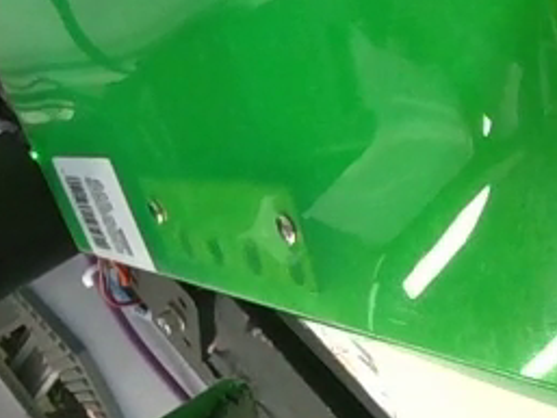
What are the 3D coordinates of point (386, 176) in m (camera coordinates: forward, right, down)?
(0.191, 0.022, -0.007)

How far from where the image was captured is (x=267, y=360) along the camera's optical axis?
1.243 feet

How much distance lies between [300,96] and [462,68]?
0.057 metres

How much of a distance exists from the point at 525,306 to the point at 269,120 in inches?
3.23

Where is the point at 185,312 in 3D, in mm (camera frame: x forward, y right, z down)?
(423, -39, 46)

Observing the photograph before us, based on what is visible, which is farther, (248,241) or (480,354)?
(248,241)

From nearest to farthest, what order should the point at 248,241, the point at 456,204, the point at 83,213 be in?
1. the point at 456,204
2. the point at 248,241
3. the point at 83,213

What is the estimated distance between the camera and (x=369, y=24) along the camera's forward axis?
17.4cm

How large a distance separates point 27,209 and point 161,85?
0.562 feet

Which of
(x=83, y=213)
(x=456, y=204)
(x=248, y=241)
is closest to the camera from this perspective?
(x=456, y=204)

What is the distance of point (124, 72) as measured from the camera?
0.288m

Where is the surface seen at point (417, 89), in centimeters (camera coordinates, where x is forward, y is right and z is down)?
(17.0, 2.5, -2.2)

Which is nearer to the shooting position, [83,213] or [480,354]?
[480,354]

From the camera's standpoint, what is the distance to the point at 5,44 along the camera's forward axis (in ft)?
1.213

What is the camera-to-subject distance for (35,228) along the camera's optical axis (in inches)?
16.71

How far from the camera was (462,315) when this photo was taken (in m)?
0.189

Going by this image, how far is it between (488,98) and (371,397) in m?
0.195

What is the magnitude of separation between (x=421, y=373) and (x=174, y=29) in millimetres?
107

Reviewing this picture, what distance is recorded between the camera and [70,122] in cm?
35.3

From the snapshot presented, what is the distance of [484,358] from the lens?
190 mm

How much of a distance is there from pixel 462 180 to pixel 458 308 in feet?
0.107

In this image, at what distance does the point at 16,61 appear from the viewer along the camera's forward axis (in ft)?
1.213
